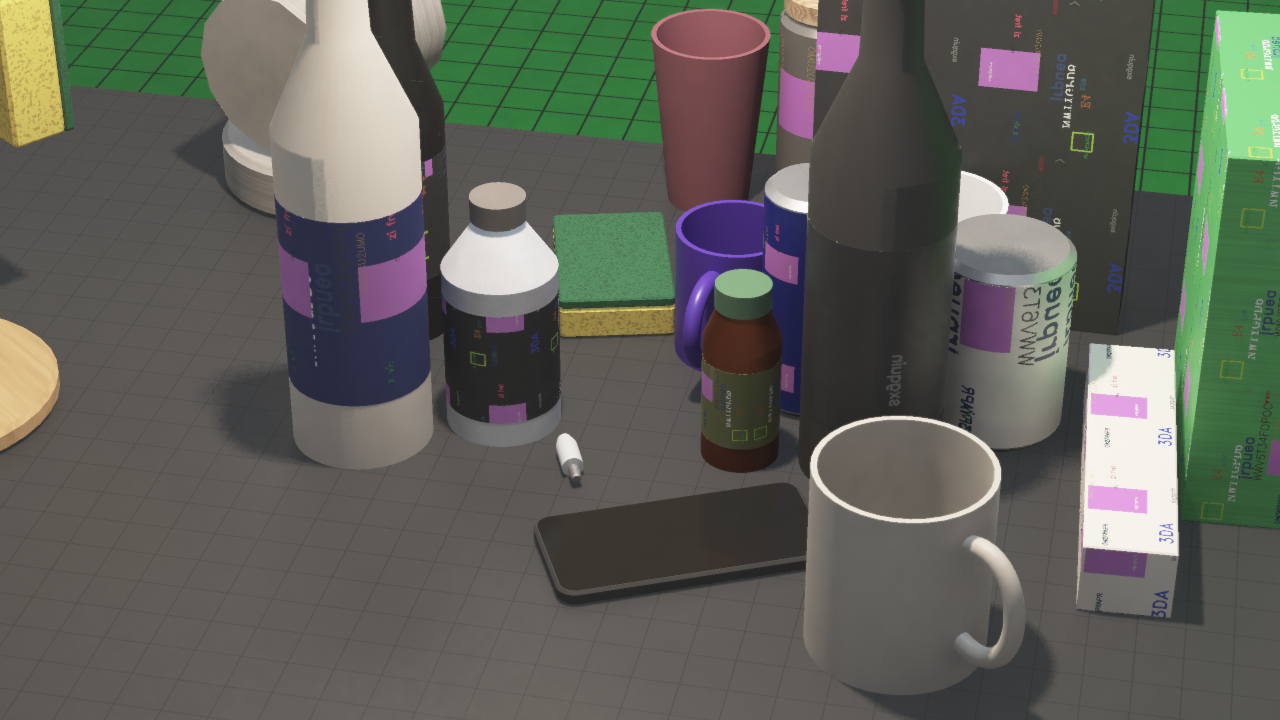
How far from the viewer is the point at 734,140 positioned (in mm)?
1645

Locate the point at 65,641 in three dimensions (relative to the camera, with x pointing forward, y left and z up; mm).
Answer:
(1310, 279, -137)

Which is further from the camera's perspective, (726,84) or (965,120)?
(726,84)

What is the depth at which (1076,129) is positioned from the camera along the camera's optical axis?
4.892 ft

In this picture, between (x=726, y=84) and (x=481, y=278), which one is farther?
(x=726, y=84)

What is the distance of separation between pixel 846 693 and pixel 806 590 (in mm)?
53

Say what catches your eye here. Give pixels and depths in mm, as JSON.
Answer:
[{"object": "bottle", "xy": [741, 375], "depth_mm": 1401}, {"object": "mug", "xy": [906, 572], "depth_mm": 1237}]

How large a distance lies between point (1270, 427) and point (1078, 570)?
0.123 metres

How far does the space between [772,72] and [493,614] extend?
2.250 meters

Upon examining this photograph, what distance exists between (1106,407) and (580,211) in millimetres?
403

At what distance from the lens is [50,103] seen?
150.1cm

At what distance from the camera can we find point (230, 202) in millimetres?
1688

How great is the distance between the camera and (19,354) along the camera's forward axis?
1508 millimetres

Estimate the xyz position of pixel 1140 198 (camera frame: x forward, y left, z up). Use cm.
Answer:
(169.4, -31.5, 10.2)

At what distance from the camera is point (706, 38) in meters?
1.673

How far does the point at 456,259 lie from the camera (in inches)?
55.74

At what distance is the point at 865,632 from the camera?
1.261 metres

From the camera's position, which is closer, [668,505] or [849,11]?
[668,505]
